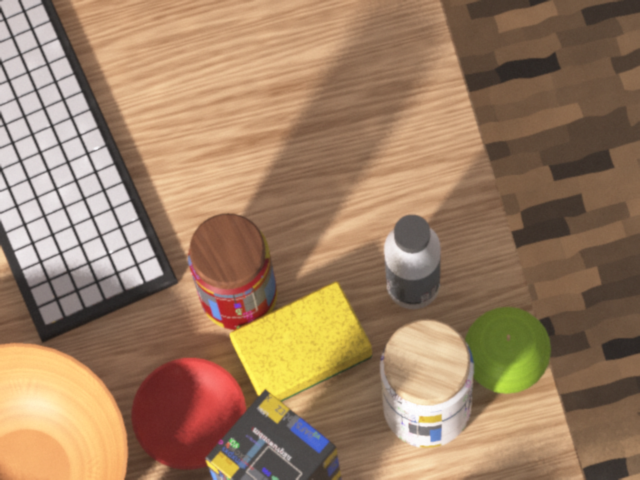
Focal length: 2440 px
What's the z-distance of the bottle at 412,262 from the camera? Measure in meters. 2.02
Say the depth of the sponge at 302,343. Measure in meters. 2.09
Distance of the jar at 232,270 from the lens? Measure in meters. 2.01
